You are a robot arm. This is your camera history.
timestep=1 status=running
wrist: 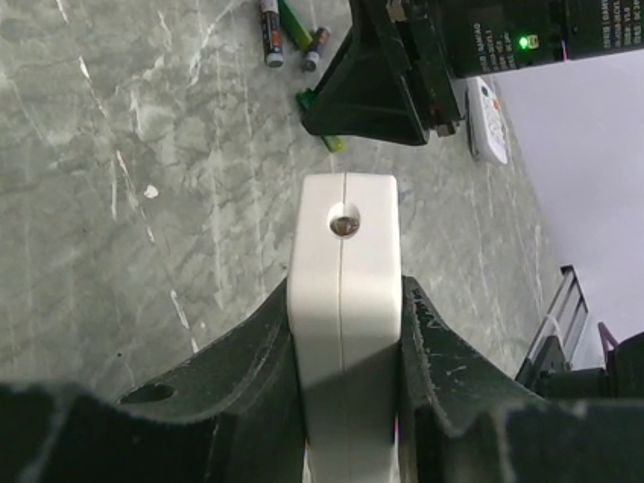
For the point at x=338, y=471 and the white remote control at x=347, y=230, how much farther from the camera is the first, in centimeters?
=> 2.3
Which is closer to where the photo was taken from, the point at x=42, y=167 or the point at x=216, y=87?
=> point at x=42, y=167
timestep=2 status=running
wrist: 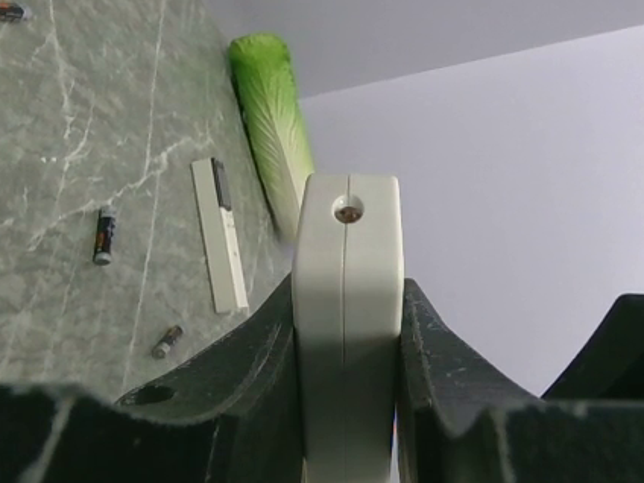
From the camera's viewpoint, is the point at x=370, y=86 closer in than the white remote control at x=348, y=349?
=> no
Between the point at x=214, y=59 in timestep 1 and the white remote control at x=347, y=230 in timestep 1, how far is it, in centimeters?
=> 23.3
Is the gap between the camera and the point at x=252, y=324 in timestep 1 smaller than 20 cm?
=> yes
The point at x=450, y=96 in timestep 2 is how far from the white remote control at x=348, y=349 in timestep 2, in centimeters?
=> 89.5
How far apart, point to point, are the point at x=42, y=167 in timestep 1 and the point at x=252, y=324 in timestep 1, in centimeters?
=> 15.2
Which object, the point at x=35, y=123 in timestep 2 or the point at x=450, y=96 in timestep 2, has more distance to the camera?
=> point at x=450, y=96 in timestep 2
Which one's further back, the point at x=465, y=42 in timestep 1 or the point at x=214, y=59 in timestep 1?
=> point at x=214, y=59 in timestep 1
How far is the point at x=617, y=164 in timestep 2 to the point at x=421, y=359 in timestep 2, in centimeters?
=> 88.8
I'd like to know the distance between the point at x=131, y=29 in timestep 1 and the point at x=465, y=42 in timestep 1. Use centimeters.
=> 15.4
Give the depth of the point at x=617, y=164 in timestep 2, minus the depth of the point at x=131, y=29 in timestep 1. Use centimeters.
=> 58.4
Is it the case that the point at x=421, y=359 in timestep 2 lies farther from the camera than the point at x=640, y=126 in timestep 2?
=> no
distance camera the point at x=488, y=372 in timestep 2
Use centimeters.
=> 8.9
